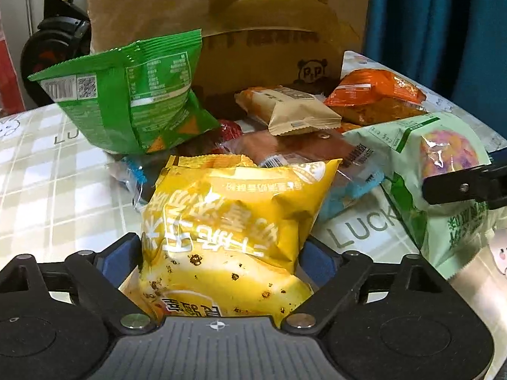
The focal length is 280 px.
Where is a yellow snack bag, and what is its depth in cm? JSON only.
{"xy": [235, 226], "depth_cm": 12.0}
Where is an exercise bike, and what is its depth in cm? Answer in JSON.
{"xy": [54, 29], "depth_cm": 94.7}
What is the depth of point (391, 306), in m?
0.058
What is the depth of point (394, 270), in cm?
8.2
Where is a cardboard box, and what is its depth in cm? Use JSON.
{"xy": [224, 3], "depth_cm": 24.2}
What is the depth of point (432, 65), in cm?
51.1
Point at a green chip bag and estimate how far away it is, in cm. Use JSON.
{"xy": [130, 97], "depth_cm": 18.6}
